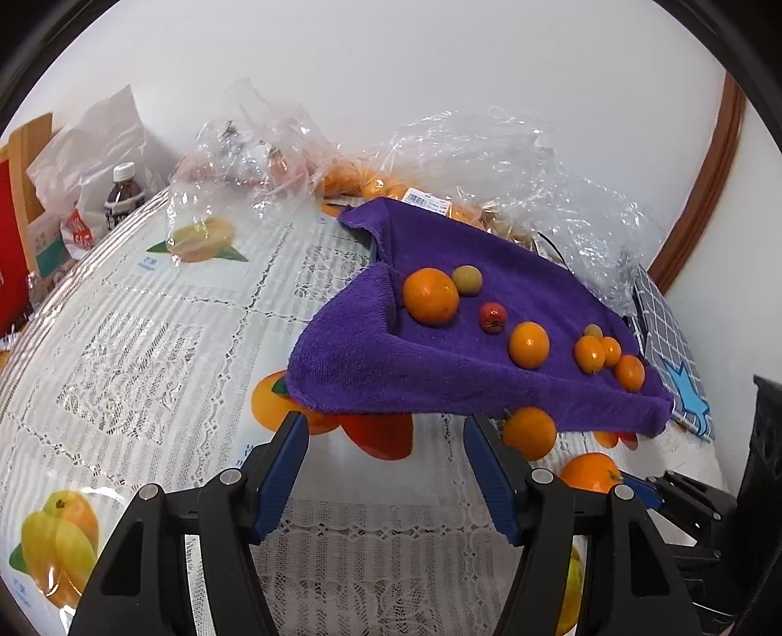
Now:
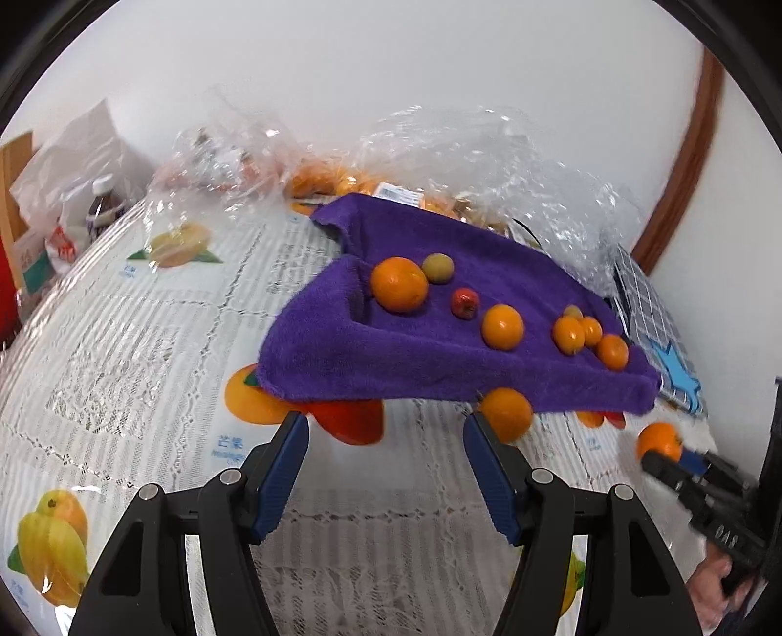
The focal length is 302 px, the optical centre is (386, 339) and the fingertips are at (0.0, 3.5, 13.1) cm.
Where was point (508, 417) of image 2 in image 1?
[533, 436]
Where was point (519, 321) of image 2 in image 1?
[546, 339]
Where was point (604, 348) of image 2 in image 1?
[622, 368]
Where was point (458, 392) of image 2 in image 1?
[486, 409]
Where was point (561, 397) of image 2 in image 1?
[582, 417]
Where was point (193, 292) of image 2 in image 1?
[217, 290]
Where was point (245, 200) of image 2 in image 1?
[272, 198]
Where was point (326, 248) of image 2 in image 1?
[355, 252]
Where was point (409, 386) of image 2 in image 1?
[439, 401]
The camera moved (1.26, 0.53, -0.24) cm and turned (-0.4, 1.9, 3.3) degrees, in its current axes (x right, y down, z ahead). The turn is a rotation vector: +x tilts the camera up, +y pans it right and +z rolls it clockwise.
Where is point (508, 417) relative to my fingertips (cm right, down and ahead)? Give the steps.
In image 1: (533, 436)
Lens distortion: too large to triangulate
Depth ≈ 15.3 cm
Right of the camera ≈ 6.7 cm
Down from the camera ≈ 4.3 cm
Offset = (right, down, depth) − fingertips = (6.7, 4.3, 15.3) − (0.0, 3.5, 13.1) = (6.7, 0.8, 2.2) cm
Between the fingers? no
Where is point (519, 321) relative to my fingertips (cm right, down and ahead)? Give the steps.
In image 1: (546, 339)
Lens distortion: too large to triangulate
Depth ≈ 20.7 cm
Right of the camera ≈ 9.8 cm
Down from the camera ≈ -1.3 cm
Offset = (right, down, depth) − fingertips = (9.8, -1.3, 20.7) − (0.0, 3.5, 13.1) = (9.8, -4.8, 7.6) cm
Between the fingers? no
